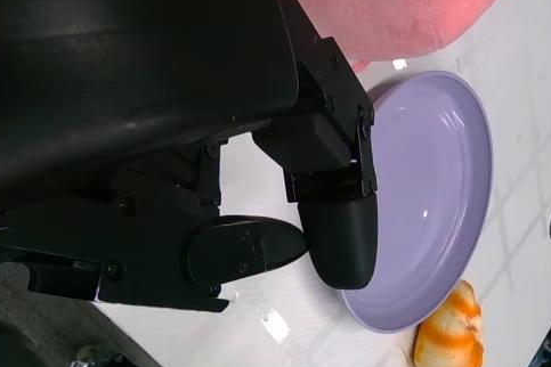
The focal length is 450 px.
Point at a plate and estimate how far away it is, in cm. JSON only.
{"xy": [432, 146], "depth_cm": 36.9}
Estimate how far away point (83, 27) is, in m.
0.058
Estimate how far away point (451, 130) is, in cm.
37.7
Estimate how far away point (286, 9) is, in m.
0.106
